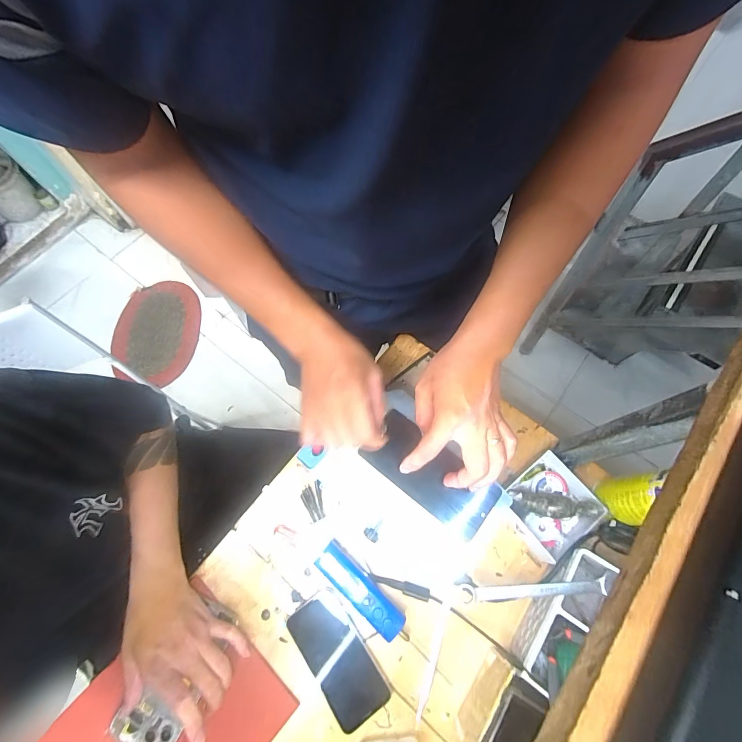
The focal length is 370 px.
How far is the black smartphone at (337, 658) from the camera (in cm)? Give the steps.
Opposite edges: (302, 604), (370, 717)
Physical size across the view ≈ 16.4 cm
Size in the image = √((370 - 302)² + (717 - 604)²) = 132 px
Distance = focal length · physical size / size in the image = 370 · 16.4 / 132 = 46.0 cm
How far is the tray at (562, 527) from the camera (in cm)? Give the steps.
Opposite edges: (525, 470), (583, 538)
Physical size across the view ≈ 12.2 cm
Size in the image = √((583 - 525)² + (538 - 470)²) = 89 px
Distance = focal length · physical size / size in the image = 370 · 12.2 / 89 = 50.7 cm
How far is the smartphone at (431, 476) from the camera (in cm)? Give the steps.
Opposite edges: (385, 421), (497, 504)
Physical size across the view ≈ 15.6 cm
Size in the image = √((497 - 385)² + (504 - 421)²) = 139 px
Distance = focal length · physical size / size in the image = 370 · 15.6 / 139 = 41.5 cm
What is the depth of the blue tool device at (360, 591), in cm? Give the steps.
Opposite edges: (323, 550), (400, 633)
Physical size across the view ≈ 14.5 cm
Size in the image = √((400 - 323)² + (633 - 550)²) = 113 px
Distance = focal length · physical size / size in the image = 370 · 14.5 / 113 = 47.5 cm
